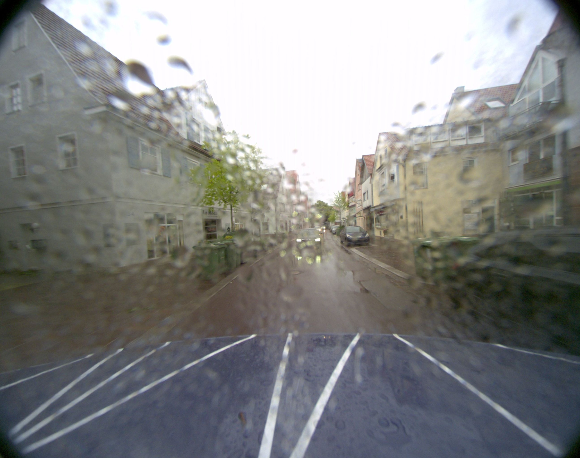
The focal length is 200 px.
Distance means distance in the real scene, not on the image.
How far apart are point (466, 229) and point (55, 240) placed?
23097 millimetres

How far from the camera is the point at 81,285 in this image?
7643 millimetres

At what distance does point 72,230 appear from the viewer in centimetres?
833

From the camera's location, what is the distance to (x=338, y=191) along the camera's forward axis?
31.5 metres

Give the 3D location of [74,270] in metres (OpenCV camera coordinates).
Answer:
(-8.97, 1.63, 8.43)

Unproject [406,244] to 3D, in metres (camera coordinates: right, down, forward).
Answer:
(8.63, 1.03, 15.25)

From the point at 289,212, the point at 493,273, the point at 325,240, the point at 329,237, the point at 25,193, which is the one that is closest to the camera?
the point at 493,273

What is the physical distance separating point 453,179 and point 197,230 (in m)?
17.7

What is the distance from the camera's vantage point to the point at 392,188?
645 inches

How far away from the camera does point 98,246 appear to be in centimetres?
801

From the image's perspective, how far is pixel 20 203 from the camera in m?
9.00

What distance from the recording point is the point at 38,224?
8.84 metres

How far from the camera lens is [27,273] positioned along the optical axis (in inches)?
369

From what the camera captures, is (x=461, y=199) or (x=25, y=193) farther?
(x=461, y=199)

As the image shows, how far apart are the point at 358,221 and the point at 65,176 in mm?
38321

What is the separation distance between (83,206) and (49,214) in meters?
2.17

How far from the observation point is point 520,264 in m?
2.42

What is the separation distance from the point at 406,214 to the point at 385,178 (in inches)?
143

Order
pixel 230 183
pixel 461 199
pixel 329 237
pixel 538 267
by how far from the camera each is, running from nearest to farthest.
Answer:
pixel 538 267 < pixel 230 183 < pixel 461 199 < pixel 329 237

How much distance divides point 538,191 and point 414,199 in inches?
243

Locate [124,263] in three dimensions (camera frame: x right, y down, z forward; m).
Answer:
(-6.61, 1.28, 8.11)

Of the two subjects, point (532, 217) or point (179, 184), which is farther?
point (532, 217)
